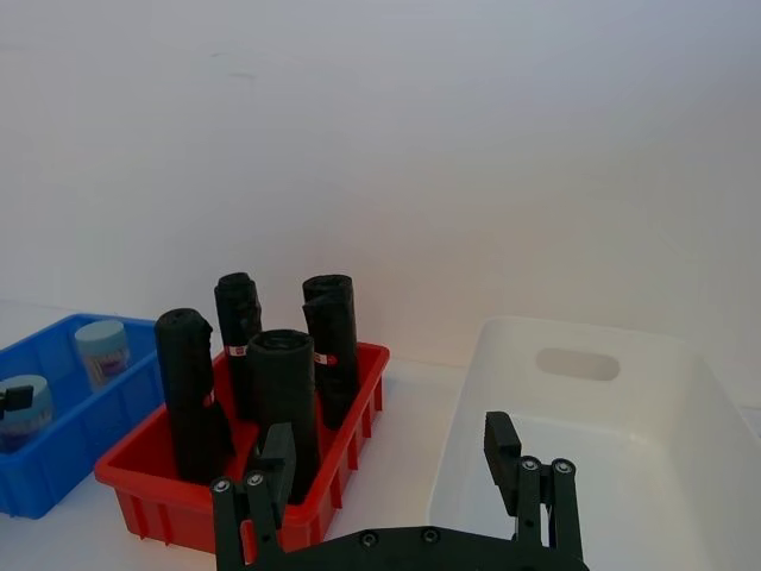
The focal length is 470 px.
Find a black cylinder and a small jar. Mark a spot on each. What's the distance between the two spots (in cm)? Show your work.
Black cylinder: at (202, 443), depth ≈ 40.0 cm
Small jar: at (101, 339), depth ≈ 51.2 cm
Gap in the image plane ≈ 17.2 cm
Depth gap = 51.2 - 40.0 = 11.2 cm
Total distance = √(gap in the image plane² + depth gap²) = √(17.2² + 11.2²) = 20.5 cm
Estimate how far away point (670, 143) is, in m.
0.447
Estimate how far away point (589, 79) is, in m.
0.446
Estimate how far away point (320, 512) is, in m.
0.348
